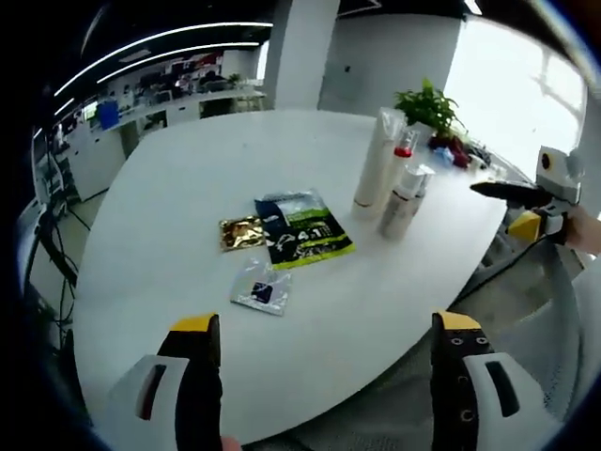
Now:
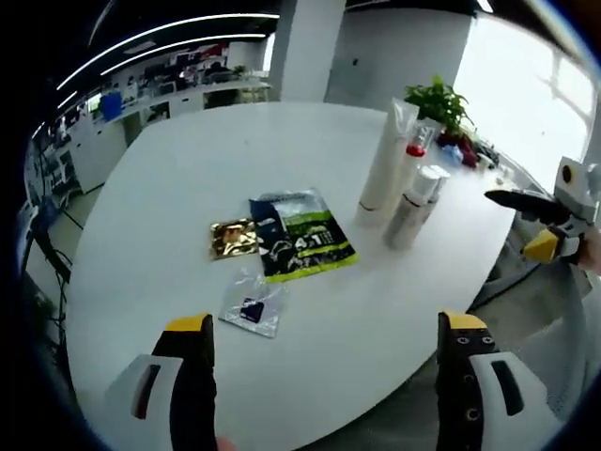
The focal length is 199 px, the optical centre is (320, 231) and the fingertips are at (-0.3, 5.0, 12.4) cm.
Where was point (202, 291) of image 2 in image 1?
[212, 280]
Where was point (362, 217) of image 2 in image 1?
[357, 212]
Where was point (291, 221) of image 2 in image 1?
[293, 217]
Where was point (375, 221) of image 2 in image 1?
[368, 215]
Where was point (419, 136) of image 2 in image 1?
[406, 139]
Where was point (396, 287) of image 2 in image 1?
[391, 272]
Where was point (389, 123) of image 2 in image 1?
[377, 128]
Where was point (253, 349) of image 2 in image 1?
[263, 327]
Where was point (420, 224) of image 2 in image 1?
[410, 216]
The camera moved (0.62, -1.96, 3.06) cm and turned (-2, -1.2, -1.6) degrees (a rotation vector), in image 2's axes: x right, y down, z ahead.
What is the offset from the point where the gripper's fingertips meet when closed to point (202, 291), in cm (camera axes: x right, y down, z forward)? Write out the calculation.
In image 1: (212, 280)
Lens distortion: too large to triangulate
Depth ≈ 18.6 cm
Right of the camera ≈ -13.1 cm
Down from the camera ≈ 6.7 cm
Offset = (right, down, depth) - fingertips = (-13.1, 6.7, 18.6) - (-0.3, 5.0, 12.4) = (-12.8, 1.7, 6.2) cm
Would closing now pinch that exact spot? no
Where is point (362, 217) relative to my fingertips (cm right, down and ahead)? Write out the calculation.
In image 1: (357, 212)
Lens distortion: small
Corrected for the turn = (357, 212) rotated by (2, 1.2, 1.6) degrees = (362, 206)
Parallax in y = 206 - 217 = -11 px
Pixels from centre = 206 - 231 = -25 px
Depth = (focal length × move down - pixels from centre × move ahead) / parallax = (199 × (-1.96) - (-25) × 3.06) / (-11) = (-390.04 - (-76.5)) / (-11) = -313.54 / (-11) = 28.5 cm
Right of the camera ≈ 6.3 cm
Down from the camera ≈ -2.0 cm
Offset = (right, down, depth) - fingertips = (6.3, -2.0, 28.5) - (-0.3, 5.0, 12.4) = (6.6, -7.0, 16.1) cm
Would closing now pinch that exact spot? no
